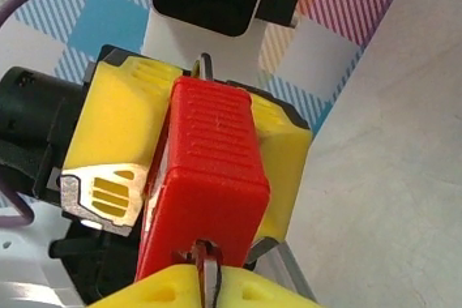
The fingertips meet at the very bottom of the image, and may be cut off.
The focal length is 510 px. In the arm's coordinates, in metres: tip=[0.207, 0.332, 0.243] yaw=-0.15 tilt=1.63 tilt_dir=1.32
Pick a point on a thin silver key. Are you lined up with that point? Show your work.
Thin silver key: pixel (204, 273)
Where the gripper would land if lowered vertically: below the image
Offset right in the image ≈ 0.007 m
Offset up in the image ≈ -0.004 m
Image right, in the arm's axes = (cos(yaw), sin(yaw)) = (cos(-0.15), sin(-0.15)) = (0.989, -0.149)
Image up, in the arm's axes = (-sin(yaw), cos(yaw)) = (0.149, 0.989)
Move = offset right × image right + offset up × image up = 0.007 × (0.989, -0.149) + (-0.004) × (0.149, 0.989) = (0.006, -0.005) m
New position = tip + move = (0.207, 0.332) + (0.006, -0.005) = (0.213, 0.327) m
Distance to move = √(0.006² + (-0.005)²) = 0.008 m
Lined up (within 0.02 m)? 0.008 < 0.02, so yes
